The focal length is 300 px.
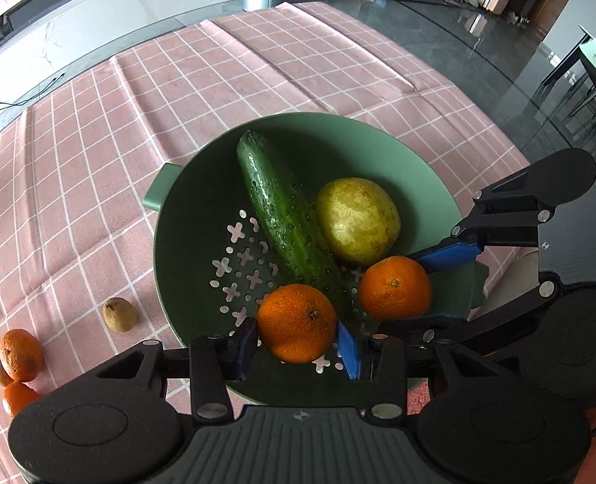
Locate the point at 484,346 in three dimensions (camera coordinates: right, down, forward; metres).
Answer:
(0.076, 0.042, 0.098)

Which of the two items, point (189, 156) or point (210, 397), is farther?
point (189, 156)

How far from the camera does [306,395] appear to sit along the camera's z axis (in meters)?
0.15

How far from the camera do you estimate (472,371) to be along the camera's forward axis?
0.246 ft

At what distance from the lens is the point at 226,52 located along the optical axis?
0.36 m

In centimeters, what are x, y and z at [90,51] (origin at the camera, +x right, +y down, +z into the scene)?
(-104.4, -97.7, 97.6)

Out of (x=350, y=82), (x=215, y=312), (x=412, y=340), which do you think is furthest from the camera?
(x=350, y=82)

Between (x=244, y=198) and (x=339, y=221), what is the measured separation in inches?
3.22

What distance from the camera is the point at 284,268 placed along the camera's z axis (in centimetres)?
19.5

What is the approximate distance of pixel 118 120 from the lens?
0.28 m

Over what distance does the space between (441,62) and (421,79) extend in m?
1.21

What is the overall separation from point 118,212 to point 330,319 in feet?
0.71

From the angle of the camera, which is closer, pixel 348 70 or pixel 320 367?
pixel 320 367

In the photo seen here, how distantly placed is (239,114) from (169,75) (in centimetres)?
13.7

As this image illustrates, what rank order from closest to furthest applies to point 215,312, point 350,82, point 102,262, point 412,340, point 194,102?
point 412,340
point 215,312
point 102,262
point 194,102
point 350,82

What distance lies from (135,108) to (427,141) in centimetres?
35.5

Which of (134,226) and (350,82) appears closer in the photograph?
(134,226)

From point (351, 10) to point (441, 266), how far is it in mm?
1860

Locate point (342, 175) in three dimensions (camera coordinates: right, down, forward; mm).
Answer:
(36, -54, 236)

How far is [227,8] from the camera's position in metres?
1.22

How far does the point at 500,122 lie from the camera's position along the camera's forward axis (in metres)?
1.09

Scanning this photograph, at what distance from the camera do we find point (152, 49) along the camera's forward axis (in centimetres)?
35.2

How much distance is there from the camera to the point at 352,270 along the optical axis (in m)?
0.22
